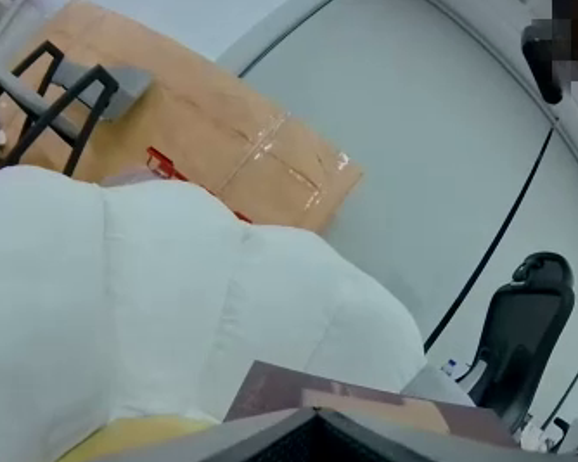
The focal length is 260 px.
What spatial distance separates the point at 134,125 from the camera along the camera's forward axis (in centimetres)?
102.2

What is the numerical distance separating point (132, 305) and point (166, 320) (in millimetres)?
47

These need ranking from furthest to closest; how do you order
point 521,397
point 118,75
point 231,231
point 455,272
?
point 455,272
point 118,75
point 521,397
point 231,231

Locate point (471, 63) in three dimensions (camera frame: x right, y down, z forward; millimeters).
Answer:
(1143, -1165, 1383)

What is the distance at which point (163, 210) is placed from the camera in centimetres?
33.4

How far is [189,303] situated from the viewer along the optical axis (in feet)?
1.056

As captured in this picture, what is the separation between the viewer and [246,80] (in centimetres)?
132.9

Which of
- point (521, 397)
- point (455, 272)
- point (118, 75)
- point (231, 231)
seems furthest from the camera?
point (455, 272)

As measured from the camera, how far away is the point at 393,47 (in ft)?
4.494

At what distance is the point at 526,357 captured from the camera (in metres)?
0.590

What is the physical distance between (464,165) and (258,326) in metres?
1.496

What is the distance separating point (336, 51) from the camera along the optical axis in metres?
1.356

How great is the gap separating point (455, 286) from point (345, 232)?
702 millimetres

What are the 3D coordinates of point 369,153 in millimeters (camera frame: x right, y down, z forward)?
(400, -406, 1294)

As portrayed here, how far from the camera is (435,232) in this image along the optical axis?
4.139 ft

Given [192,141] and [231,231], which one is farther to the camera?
[192,141]

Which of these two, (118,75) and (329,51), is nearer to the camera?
(118,75)

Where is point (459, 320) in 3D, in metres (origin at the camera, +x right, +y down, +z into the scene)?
(0.956, 0.477, 1.215)

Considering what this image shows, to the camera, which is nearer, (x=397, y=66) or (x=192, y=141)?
(x=192, y=141)

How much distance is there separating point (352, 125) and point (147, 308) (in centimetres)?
130.1

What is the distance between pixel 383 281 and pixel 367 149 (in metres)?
0.675

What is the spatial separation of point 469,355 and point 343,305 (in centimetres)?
135.7

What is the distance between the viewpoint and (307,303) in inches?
15.90
